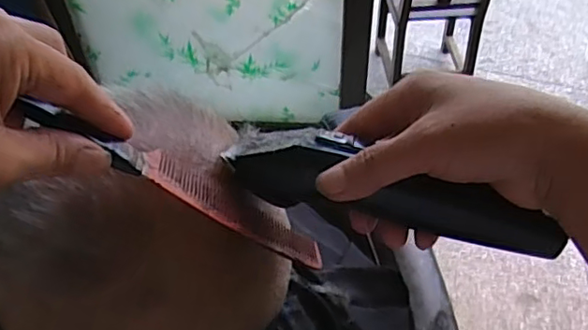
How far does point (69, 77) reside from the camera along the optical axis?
22.3 centimetres

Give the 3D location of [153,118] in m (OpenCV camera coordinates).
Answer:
(-0.073, -0.024, 0.311)

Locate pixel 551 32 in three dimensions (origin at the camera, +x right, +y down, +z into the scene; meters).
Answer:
(0.999, -0.515, 2.263)

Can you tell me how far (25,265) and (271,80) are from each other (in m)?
1.45

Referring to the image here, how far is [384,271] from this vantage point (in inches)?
21.64

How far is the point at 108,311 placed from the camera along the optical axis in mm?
281

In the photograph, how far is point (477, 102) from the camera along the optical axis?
0.845 ft

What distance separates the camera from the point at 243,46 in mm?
1632

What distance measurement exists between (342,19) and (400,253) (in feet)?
3.46

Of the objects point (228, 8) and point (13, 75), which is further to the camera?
point (228, 8)

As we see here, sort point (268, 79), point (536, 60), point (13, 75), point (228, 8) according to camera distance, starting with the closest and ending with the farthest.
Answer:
point (13, 75)
point (228, 8)
point (268, 79)
point (536, 60)

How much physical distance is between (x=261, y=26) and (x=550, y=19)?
4.468 feet

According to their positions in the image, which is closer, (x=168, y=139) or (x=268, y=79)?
(x=168, y=139)

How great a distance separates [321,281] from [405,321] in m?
0.12

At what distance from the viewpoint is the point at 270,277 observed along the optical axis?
1.042ft

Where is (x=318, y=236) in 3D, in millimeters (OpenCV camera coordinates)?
(24, 70, 575)

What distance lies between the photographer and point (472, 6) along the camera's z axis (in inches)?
71.90

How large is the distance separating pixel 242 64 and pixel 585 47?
1.32 meters

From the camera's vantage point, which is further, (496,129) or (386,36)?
(386,36)

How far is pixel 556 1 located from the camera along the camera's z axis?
7.884 ft

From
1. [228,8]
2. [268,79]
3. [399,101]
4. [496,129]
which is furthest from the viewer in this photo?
[268,79]

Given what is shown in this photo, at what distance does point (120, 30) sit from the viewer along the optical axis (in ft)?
5.28

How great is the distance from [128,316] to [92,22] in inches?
56.92
